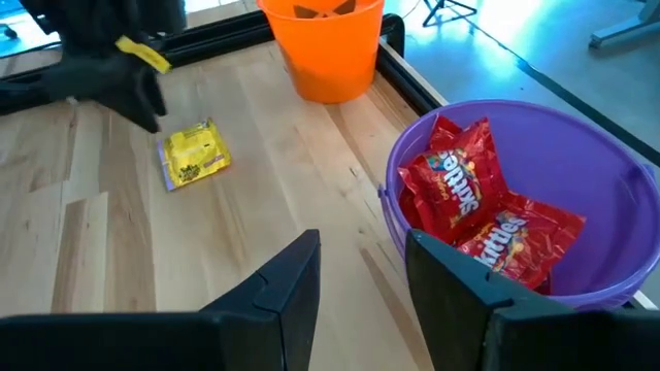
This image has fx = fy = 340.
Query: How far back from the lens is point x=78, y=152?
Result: about 41.1 cm
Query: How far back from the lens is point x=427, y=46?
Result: about 207.9 cm
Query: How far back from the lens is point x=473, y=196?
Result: about 23.5 cm
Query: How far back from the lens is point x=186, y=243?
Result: about 31.8 cm
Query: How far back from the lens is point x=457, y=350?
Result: about 7.1 cm
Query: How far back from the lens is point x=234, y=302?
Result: about 6.0 cm
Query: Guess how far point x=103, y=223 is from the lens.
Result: about 34.1 cm
